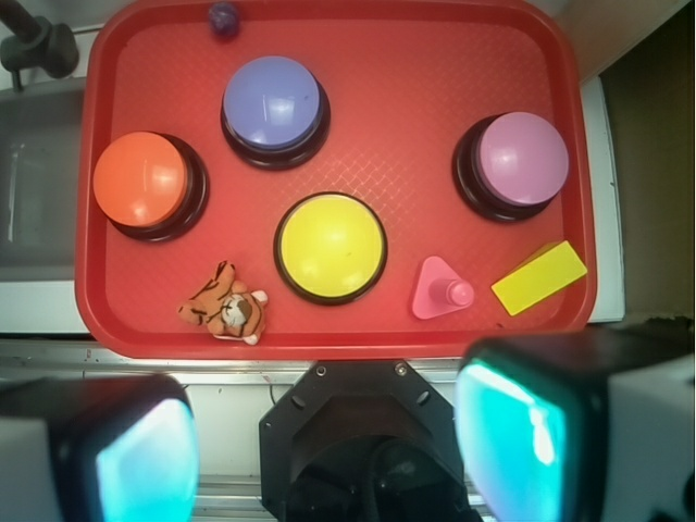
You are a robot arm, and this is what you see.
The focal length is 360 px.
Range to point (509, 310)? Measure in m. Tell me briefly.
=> From where the picture was taken, point (509, 310) is about 0.280 m away.
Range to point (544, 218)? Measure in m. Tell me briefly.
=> From where the picture was taken, point (544, 218) is about 0.286 m away.
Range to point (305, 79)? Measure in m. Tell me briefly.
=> From where the picture was taken, point (305, 79) is about 0.257 m away.
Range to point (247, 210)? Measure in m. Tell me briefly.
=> From where the picture was taken, point (247, 210) is about 0.283 m away.
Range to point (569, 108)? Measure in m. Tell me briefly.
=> From where the picture was taken, point (569, 108) is about 0.285 m away.
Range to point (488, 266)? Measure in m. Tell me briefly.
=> From where the picture was taken, point (488, 266) is about 0.284 m away.
